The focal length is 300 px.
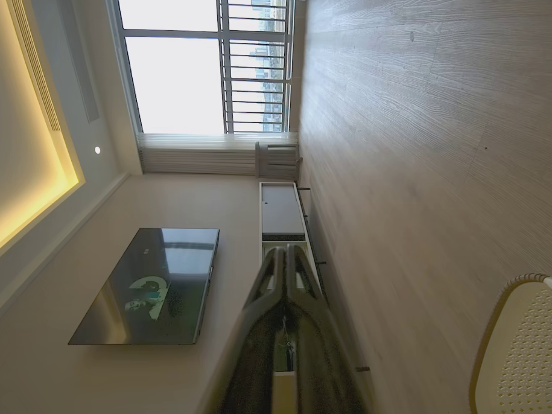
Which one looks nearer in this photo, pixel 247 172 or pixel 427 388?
pixel 427 388

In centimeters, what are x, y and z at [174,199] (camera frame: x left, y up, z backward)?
(110.9, 8.0, -327.6)

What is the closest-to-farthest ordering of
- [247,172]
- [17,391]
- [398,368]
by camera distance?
1. [398,368]
2. [17,391]
3. [247,172]

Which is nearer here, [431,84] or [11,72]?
[431,84]

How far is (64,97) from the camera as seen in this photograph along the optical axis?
8.897ft

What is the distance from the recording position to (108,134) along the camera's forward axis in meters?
3.44

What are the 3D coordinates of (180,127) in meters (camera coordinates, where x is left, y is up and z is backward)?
(1.214, 1.014, -3.801)

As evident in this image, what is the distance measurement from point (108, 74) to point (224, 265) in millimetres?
2459

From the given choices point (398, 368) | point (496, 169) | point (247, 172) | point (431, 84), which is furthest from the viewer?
point (247, 172)

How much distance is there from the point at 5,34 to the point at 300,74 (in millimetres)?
2619

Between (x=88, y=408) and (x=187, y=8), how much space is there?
355.4 cm

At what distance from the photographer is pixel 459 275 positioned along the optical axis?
742 mm

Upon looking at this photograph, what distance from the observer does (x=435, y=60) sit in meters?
0.82

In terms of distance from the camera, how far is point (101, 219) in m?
2.96

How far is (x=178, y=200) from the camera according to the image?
128.01 inches

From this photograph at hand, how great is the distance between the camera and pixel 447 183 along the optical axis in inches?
30.93

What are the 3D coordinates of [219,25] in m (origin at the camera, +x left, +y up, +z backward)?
(0.620, 1.996, -3.247)

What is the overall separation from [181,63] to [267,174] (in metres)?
1.61

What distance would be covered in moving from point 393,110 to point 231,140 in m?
2.81

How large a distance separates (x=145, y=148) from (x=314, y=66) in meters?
2.25

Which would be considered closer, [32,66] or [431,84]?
[431,84]

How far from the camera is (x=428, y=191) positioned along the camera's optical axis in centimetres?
87.8

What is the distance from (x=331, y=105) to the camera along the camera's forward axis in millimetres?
2040
